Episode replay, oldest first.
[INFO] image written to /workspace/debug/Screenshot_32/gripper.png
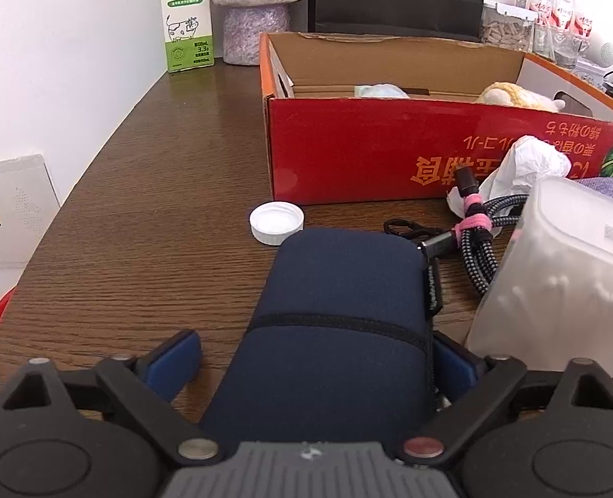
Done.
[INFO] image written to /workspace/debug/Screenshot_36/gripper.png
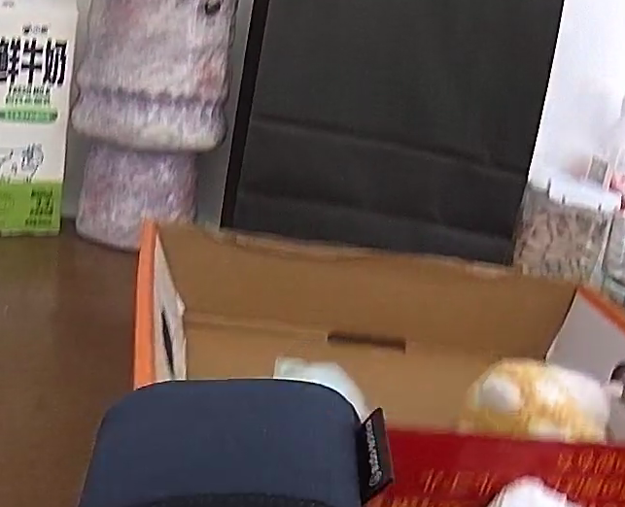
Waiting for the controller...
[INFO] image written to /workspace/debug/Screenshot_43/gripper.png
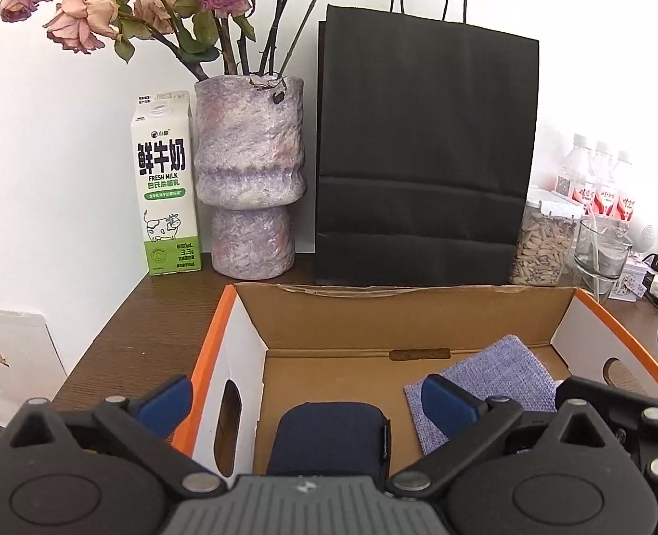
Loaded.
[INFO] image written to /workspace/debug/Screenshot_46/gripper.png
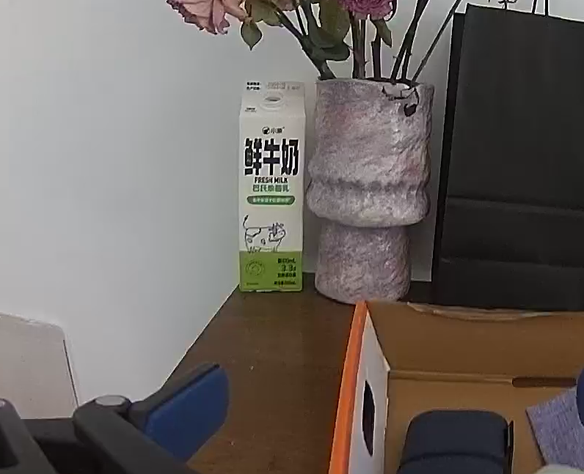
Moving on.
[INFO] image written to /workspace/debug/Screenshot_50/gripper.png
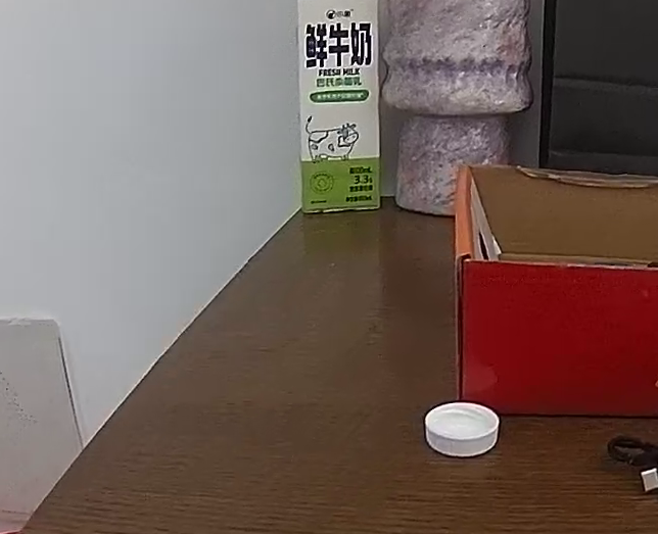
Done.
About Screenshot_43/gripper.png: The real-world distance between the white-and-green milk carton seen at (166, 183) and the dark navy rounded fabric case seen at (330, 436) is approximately 13.6 inches.
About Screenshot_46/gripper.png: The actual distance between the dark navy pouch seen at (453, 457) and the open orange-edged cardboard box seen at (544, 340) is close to 6.6 inches.
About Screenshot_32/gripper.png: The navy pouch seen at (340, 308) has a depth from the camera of 5.0 inches.
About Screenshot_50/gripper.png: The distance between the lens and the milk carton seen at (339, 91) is 26.7 inches.
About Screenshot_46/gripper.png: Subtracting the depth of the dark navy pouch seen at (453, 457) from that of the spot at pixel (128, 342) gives 20.6 inches.
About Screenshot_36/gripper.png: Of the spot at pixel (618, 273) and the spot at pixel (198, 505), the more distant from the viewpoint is the spot at pixel (618, 273).
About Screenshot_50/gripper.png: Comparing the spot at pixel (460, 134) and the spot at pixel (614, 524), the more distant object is the spot at pixel (460, 134).
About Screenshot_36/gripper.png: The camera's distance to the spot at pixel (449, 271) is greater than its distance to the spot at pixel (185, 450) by 15.1 inches.
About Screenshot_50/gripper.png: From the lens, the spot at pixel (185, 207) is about 33.4 inches away.
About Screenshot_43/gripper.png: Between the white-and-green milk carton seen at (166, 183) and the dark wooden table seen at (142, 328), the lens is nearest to the dark wooden table.
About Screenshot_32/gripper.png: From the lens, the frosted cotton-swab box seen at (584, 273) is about 3.6 inches away.
